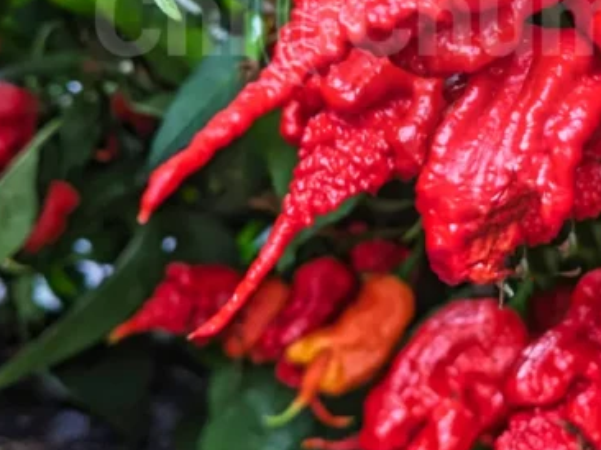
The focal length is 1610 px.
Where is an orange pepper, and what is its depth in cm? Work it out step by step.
Location: (350, 347)
Opposite edges: (278, 424), (404, 283)
Size in the image = sqrt((404 - 278)^2 + (424 - 283)^2) = 189 px
Actual size ≈ 4.2 cm
Distance = focal length * actual size / size in the image = 1610 * 4.2 / 189 = 35.8 cm
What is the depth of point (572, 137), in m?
0.223
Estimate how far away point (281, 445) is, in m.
0.368
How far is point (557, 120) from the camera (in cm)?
22.5
